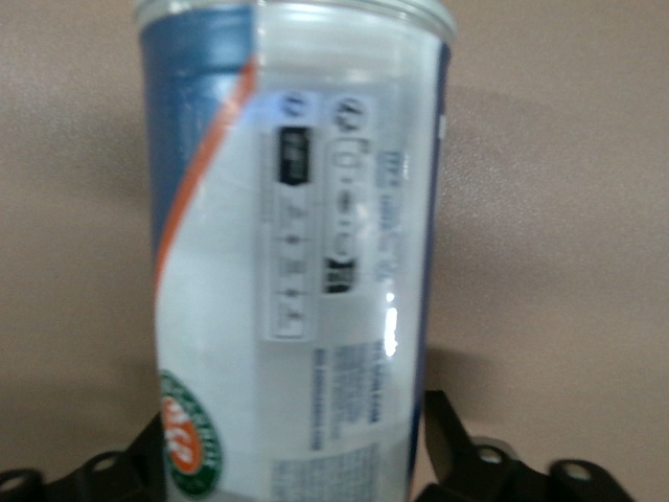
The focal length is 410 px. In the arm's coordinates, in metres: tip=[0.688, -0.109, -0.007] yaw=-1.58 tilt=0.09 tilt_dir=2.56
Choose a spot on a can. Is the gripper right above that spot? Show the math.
Can: pixel (296, 119)
Spot straight below the gripper: (310, 399)
Error right in the picture ≈ 0.006 m, ignoring height (the point only appears left of the landing spot because of the viewpoint)
Error up in the picture ≈ 0.100 m
Picture right, in the arm's axes = (cos(yaw), sin(yaw)) = (cos(-1.58), sin(-1.58)) = (-0.009, -1.000)
Picture up, in the arm's axes = (-sin(yaw), cos(yaw)) = (1.000, -0.009)
Move = error right × picture right + error up × picture up = 0.006 × (-0.009, -1.000) + 0.100 × (1.000, -0.009) = (0.100, -0.007) m
New position = tip + move = (0.688, -0.109) + (0.100, -0.007) = (0.788, -0.116) m
Distance to move = √(0.100² + (-0.007)²) = 0.100 m
Lined up (within 0.02 m)? 0.100 ≥ 0.02, so no
